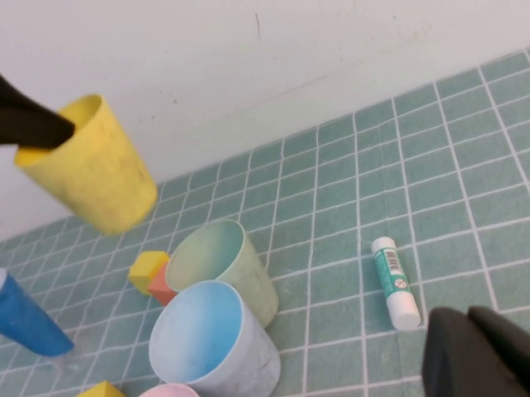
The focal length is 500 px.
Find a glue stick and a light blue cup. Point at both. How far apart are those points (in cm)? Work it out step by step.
Glue stick: at (402, 306), depth ≈ 36.9 cm
Light blue cup: at (210, 346), depth ≈ 39.9 cm
Difference across the image ≈ 14.8 cm
Depth difference = 39.9 − 36.9 = 3.0 cm
Total distance = √(difference across the image² + depth difference²) = √(14.8² + 3.0²) = 15.1 cm
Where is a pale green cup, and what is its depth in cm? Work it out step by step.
Location: (218, 251)
Edges: (179, 245), (271, 283)
Size in the image = √((271 − 179)² + (283 − 245)²) = 100 px
True size ≈ 9.0 cm
Distance = focal length × true size ÷ size in the image = 500 × 9.0 ÷ 100 = 45.0 cm
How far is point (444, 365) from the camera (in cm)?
9.6
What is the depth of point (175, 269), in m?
0.432
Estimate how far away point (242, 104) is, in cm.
62.1
